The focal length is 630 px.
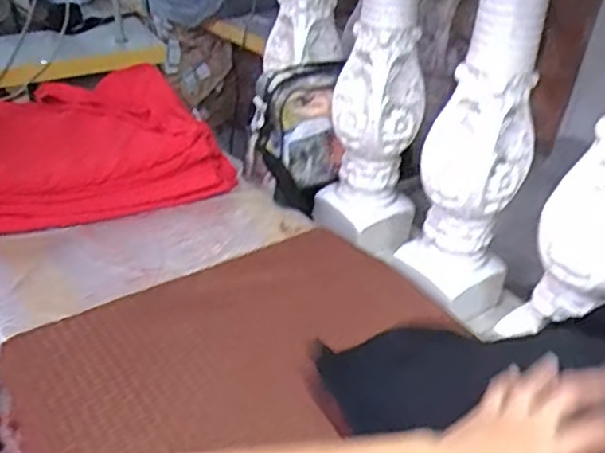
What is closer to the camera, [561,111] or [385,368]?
[385,368]

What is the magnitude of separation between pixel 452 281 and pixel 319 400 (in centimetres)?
31.7

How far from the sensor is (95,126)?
1114mm

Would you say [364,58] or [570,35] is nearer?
[364,58]

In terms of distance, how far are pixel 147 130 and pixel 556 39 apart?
901mm

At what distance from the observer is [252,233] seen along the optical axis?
37.72 inches

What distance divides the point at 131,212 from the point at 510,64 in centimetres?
60.1

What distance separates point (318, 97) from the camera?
3.453ft

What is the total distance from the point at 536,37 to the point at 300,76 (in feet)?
1.279

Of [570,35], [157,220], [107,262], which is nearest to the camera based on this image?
[107,262]

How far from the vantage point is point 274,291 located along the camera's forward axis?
2.687 feet

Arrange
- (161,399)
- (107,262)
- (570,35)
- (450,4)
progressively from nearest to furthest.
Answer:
1. (161,399)
2. (107,262)
3. (450,4)
4. (570,35)

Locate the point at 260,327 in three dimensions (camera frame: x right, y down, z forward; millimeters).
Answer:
(-52, 125, 771)

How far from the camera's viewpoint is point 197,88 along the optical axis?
1.792 m

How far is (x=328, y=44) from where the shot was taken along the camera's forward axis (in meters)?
1.120

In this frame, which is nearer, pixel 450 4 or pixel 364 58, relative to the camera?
pixel 364 58

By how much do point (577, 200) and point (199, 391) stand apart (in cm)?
48.0

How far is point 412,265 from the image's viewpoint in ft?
3.211

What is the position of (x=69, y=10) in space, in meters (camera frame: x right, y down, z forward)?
(-0.527, -0.488, 1.415)

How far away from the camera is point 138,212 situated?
101.6 centimetres

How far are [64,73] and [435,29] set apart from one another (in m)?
0.783

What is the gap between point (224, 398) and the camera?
703 mm

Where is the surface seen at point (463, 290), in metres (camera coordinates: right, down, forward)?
(0.235, 0.093, 0.927)
